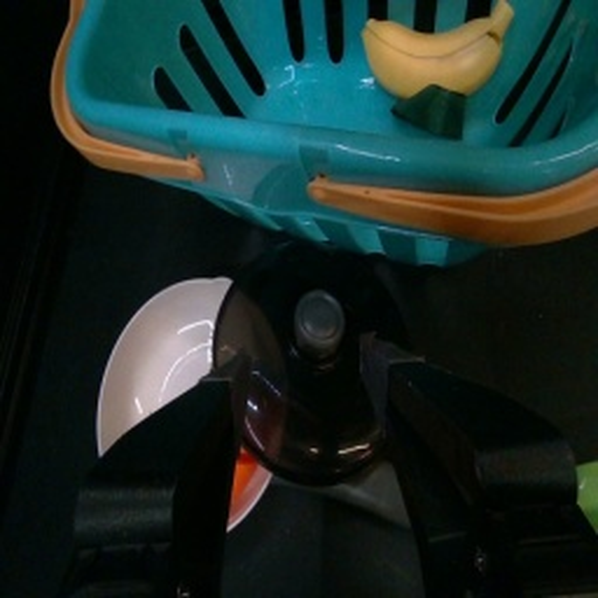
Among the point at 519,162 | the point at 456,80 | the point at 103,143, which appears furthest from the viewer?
the point at 456,80

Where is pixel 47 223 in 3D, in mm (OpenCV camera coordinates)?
(-219, -51, 314)

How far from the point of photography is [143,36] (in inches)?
8.49

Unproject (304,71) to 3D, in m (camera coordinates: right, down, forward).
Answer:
(0.004, -0.141, 0.297)

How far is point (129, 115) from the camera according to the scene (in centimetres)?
15.5

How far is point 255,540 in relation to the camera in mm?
217

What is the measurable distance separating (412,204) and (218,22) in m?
0.220

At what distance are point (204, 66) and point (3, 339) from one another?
8.75 inches

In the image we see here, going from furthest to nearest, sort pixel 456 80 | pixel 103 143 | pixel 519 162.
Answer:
pixel 456 80 → pixel 103 143 → pixel 519 162

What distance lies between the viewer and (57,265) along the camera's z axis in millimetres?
314

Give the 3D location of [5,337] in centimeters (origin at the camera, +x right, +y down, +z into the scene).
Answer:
(-23.1, 2.1, 28.4)

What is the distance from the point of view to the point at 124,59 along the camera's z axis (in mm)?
204

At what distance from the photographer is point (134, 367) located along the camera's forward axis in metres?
0.240

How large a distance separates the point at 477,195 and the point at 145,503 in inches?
4.22

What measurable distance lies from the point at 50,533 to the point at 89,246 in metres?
0.167

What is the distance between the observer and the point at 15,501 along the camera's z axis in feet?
0.872

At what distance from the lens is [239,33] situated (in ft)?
0.916

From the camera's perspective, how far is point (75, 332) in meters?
0.290

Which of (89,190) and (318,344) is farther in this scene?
(89,190)

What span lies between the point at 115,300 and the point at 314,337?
0.604 feet

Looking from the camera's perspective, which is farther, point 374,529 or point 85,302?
point 85,302

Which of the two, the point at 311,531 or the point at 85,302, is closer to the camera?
the point at 311,531

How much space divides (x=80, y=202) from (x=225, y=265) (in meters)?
0.159
